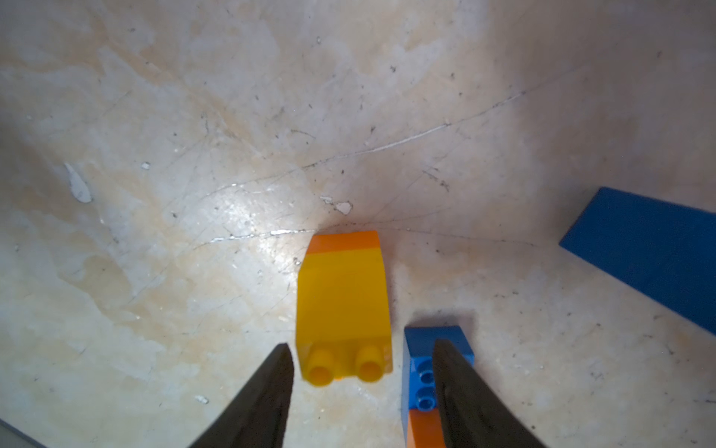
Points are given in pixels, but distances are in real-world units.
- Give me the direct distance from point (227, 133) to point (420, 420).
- 0.158 m
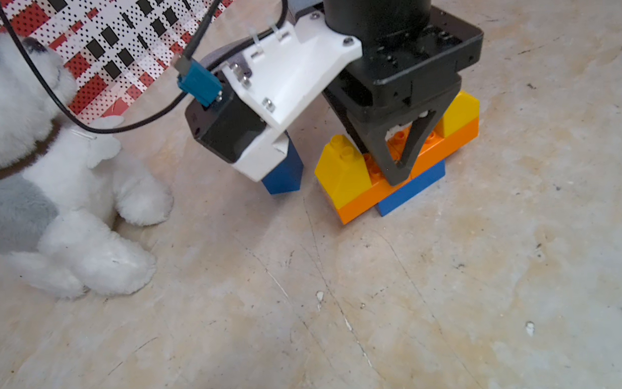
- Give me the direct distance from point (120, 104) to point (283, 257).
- 0.469 m
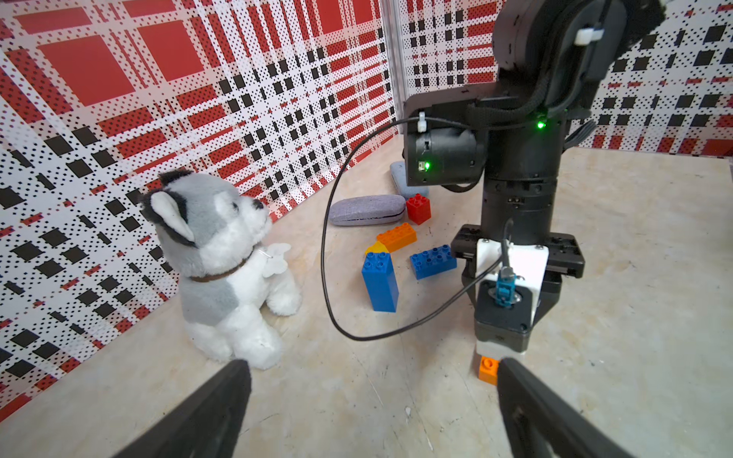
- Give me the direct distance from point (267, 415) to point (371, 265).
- 0.197 m
